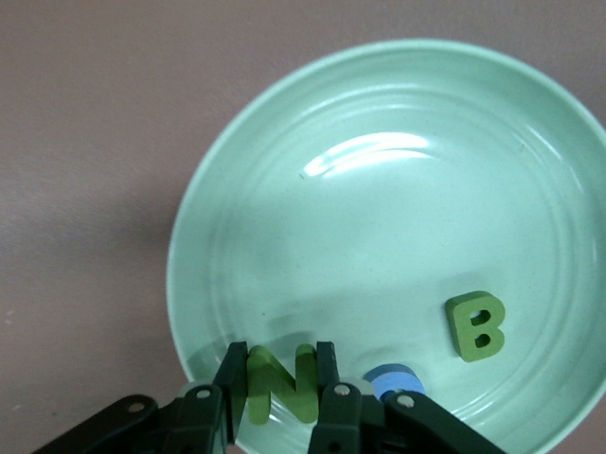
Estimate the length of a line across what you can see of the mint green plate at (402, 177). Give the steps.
Real size ≈ 14.3 cm
Edge pixels: (376, 365), (450, 42)
Size in pixels = sqrt((450 - 376)^2 + (365 - 42)^2) = 331 px
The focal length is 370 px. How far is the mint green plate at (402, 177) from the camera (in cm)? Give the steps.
Distance = focal length * real size / size in pixels = 370 * 14.3 / 331 = 16.0 cm
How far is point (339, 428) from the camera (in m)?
0.09
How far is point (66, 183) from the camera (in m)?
0.16
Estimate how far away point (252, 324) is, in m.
0.17
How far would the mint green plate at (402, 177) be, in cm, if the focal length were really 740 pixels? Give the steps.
Distance = focal length * real size / size in pixels = 740 * 14.3 / 331 = 32.0 cm
